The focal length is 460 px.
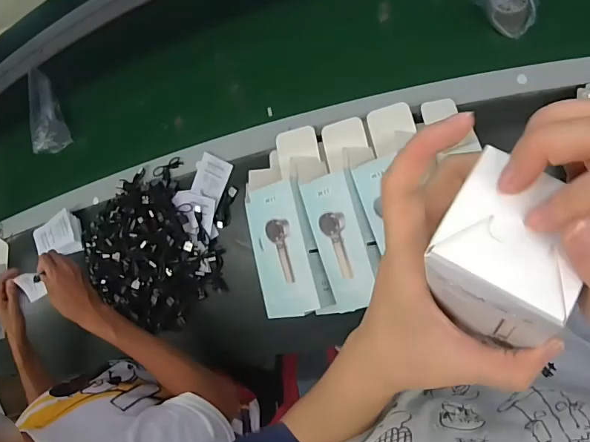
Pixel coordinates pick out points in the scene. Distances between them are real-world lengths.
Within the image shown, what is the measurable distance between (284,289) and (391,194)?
39.3cm

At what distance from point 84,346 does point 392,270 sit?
0.93 metres

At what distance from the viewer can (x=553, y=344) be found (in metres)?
0.17

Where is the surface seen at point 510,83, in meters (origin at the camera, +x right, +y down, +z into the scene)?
(0.288, -0.195, 0.558)

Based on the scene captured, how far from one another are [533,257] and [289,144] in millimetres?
465

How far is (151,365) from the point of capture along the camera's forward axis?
0.64 meters

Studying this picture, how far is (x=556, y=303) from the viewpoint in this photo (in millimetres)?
143

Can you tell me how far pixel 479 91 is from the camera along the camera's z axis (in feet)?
1.87

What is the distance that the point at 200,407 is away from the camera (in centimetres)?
60.9

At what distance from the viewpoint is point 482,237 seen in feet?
0.53

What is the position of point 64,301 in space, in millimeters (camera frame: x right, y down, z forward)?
(-364, 117, 634)

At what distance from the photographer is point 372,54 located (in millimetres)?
634

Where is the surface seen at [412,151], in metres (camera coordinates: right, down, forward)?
(0.046, -0.028, 0.176)

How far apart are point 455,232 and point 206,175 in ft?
1.93

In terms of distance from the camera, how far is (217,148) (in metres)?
0.71

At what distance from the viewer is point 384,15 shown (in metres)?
0.62
